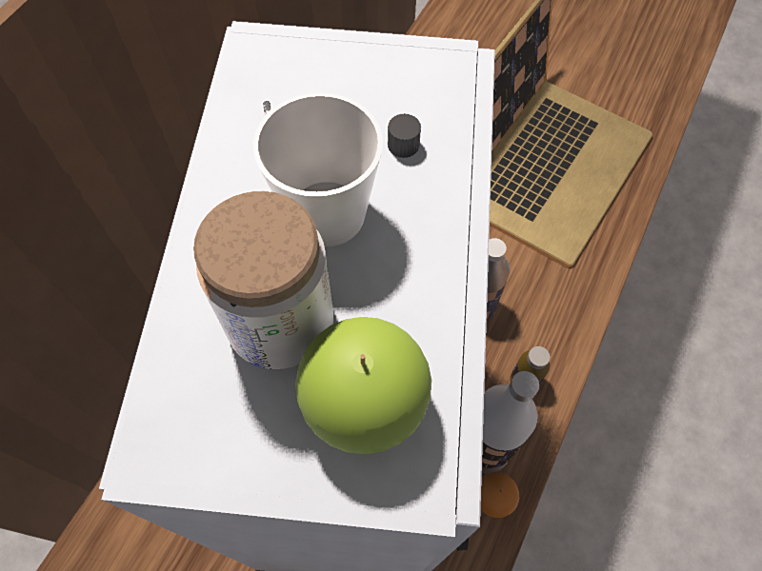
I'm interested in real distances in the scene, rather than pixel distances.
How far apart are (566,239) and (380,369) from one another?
34.02 inches

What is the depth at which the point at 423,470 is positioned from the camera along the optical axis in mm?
411

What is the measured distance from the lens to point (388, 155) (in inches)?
20.39

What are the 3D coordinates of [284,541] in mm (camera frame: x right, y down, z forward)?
(-74, 197, 519)

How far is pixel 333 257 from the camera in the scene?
47.7cm

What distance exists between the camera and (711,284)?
6.777 ft

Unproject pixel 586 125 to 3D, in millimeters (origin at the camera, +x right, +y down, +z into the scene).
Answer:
(386, -302, 1270)

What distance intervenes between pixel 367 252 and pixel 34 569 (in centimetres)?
165.2

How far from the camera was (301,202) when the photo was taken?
0.41 metres

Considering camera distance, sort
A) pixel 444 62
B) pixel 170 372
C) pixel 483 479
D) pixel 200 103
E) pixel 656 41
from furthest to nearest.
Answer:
pixel 656 41 > pixel 200 103 > pixel 483 479 > pixel 444 62 > pixel 170 372

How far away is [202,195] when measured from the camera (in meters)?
0.50

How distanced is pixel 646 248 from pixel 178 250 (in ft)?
6.27

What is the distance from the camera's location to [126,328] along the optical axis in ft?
4.53

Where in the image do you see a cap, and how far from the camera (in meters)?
[404,135], 0.499 meters

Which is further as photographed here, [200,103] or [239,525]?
[200,103]

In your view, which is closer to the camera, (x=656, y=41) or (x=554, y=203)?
(x=554, y=203)

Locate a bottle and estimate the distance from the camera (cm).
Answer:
(508, 420), 79.8 cm

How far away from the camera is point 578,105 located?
1.29 m

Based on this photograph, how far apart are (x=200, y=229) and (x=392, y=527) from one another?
0.669 feet
